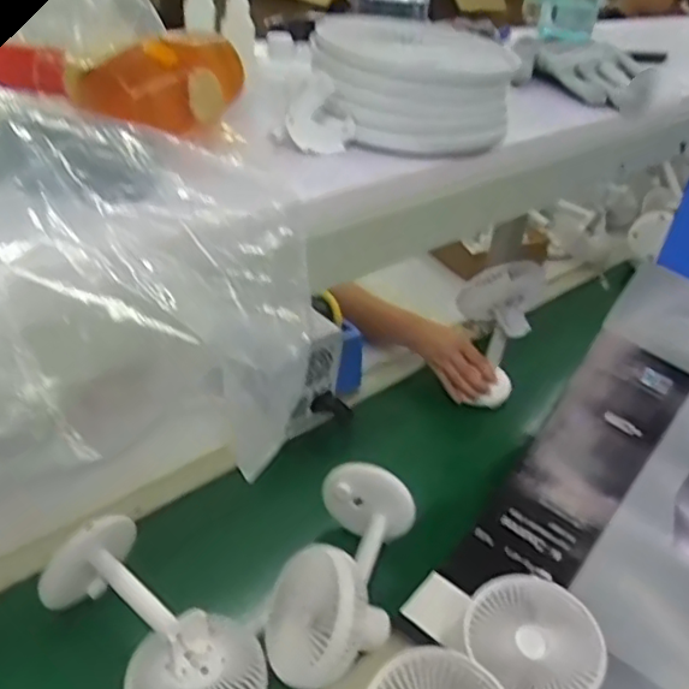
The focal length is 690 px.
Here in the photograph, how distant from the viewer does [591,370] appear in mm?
842

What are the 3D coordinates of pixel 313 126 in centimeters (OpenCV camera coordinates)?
(-2.0, -13.9, 43.9)

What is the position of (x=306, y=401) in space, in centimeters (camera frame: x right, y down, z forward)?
(-5.5, 8.1, 98.5)

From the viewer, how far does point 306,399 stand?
98.5 centimetres

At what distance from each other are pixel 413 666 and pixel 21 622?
0.486m

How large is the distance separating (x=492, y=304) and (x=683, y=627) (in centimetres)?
47.5

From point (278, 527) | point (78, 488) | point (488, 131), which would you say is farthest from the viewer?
point (278, 527)

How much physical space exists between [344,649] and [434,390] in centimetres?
53.2

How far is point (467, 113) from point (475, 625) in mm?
493

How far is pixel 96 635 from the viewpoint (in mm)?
825

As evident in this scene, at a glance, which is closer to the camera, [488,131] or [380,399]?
[488,131]

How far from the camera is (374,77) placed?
1.337 ft

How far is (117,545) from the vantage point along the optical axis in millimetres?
706

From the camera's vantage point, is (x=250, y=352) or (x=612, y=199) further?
(x=612, y=199)

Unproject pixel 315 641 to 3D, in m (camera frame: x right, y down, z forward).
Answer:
(-0.028, 0.290, 0.668)

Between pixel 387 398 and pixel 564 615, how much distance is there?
0.498 m

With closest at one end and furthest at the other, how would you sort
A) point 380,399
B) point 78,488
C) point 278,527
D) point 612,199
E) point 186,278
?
point 186,278
point 78,488
point 278,527
point 380,399
point 612,199

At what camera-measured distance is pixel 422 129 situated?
1.351 feet

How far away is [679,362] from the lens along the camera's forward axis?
0.861 meters

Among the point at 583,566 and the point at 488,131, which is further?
the point at 583,566

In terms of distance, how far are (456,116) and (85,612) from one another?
0.724m

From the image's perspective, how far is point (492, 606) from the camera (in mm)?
694

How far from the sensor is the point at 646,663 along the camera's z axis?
720 mm
